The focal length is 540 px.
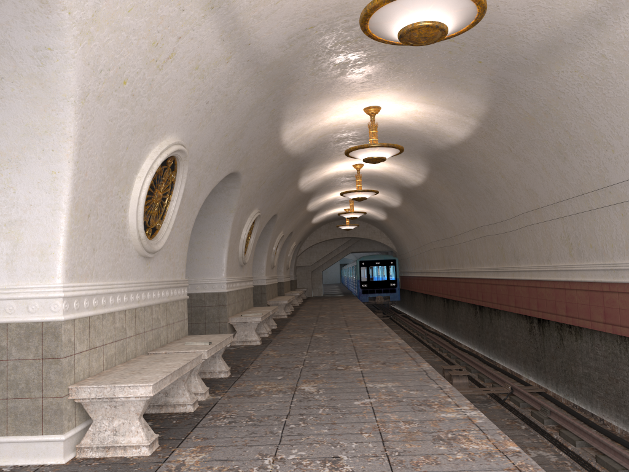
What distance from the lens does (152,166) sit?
199 inches

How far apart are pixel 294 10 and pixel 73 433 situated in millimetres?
4119

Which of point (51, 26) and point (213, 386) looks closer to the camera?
point (51, 26)

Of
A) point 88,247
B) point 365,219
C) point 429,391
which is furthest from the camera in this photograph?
point 365,219

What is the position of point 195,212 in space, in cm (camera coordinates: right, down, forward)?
(-157, -30, 719)

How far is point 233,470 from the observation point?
137 inches

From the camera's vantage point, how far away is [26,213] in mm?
3852

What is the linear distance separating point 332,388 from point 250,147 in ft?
12.9

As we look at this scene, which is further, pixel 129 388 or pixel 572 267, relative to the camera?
pixel 572 267

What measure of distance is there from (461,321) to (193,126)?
12.3m

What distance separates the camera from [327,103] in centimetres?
852

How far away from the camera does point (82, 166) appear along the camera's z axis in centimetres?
393

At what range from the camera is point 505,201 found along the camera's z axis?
10408mm

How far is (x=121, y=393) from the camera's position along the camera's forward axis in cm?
384

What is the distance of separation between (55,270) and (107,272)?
30.3 inches

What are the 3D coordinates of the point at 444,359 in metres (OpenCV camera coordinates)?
(3.37, 3.19, 14.12)

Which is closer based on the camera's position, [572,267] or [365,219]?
[572,267]

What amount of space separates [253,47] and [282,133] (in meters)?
3.35

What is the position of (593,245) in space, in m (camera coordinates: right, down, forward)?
(3.88, 0.13, 7.56)

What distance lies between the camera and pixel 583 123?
21.5 ft

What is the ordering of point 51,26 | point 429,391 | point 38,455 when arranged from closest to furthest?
point 51,26 → point 38,455 → point 429,391

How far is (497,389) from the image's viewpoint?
9.67m

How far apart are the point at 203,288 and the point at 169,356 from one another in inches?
185
